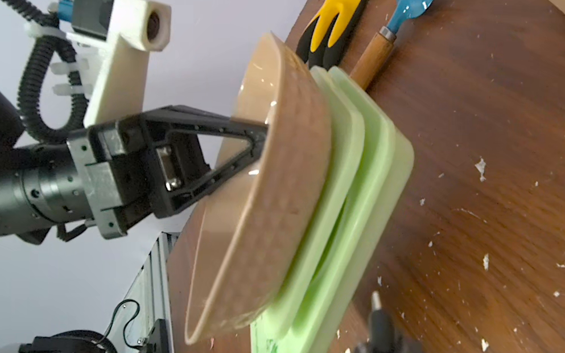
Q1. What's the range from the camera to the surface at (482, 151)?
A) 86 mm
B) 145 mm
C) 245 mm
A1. C

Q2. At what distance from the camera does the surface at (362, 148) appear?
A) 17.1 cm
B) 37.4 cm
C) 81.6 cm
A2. A

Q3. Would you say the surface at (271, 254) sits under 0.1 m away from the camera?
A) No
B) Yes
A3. A

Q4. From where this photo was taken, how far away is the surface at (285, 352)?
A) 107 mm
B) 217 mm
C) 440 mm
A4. B

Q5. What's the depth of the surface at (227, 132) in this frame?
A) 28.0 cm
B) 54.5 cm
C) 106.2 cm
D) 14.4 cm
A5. A

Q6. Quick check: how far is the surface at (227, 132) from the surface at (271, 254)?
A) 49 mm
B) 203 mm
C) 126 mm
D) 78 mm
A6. C

